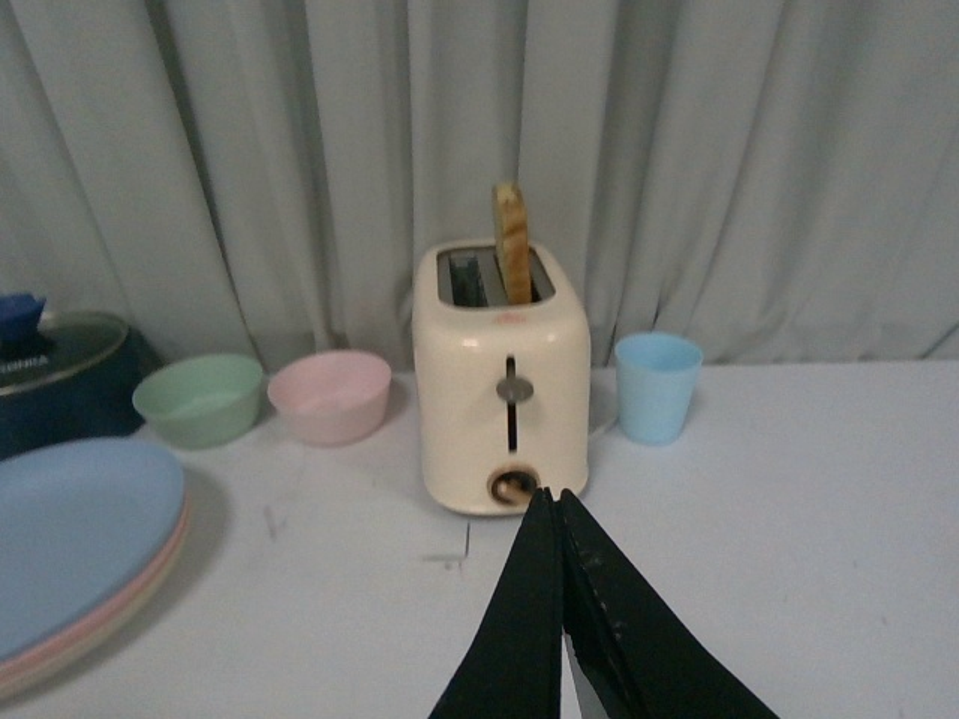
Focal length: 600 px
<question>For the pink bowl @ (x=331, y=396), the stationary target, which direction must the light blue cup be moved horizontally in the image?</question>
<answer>left</answer>
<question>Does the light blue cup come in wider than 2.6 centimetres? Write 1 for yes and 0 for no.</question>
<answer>1</answer>
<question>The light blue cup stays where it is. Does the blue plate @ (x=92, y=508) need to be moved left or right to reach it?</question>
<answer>right</answer>
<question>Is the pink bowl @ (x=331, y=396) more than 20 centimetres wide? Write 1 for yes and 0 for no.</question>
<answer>0</answer>
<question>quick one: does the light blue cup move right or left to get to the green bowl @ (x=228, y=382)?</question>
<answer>left</answer>
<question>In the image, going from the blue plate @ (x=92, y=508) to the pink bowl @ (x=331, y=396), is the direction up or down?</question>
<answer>up</answer>
